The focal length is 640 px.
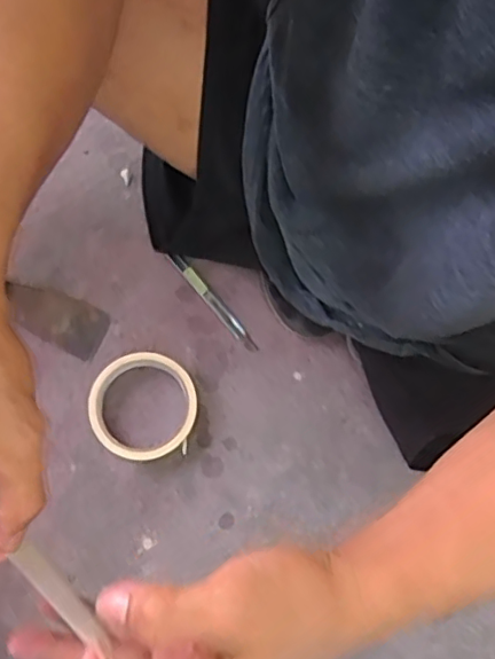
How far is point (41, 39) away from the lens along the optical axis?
0.983ft

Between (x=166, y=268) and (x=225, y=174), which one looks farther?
(x=166, y=268)

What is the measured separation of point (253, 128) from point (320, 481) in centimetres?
31.7

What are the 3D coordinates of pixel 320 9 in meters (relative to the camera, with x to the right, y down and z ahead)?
(0.038, -0.166, 0.325)

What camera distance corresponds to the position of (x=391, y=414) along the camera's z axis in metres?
0.562

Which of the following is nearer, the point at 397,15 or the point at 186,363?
the point at 397,15

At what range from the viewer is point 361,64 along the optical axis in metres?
0.315

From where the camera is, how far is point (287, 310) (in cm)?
60.3

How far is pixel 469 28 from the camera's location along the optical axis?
0.838 feet

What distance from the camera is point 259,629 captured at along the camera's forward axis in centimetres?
27.0

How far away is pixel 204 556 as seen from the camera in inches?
22.46

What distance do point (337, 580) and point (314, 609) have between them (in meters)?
0.020

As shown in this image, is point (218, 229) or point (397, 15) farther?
point (218, 229)

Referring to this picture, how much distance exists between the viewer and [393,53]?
0.966 ft

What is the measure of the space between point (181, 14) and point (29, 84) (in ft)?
0.585

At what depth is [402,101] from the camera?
0.320 meters

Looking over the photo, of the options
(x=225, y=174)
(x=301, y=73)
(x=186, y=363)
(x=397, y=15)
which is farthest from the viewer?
(x=186, y=363)

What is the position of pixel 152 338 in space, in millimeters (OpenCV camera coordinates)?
(-90, 8, 603)

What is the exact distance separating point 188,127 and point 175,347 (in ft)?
0.705

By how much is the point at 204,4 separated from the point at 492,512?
0.367m

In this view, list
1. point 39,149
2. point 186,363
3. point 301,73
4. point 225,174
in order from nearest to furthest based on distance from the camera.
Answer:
point 39,149
point 301,73
point 225,174
point 186,363

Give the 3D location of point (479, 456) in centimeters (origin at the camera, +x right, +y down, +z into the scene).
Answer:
(11.6, 6.3, 33.2)

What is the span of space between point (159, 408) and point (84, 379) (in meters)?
0.074
